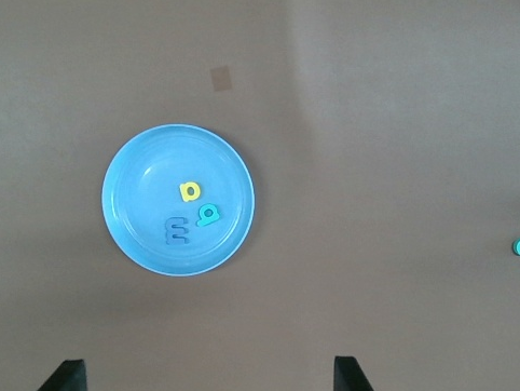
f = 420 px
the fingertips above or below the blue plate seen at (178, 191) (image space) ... below
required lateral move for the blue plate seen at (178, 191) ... left
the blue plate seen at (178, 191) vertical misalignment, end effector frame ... up: 49 mm
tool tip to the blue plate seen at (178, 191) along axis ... 400 mm
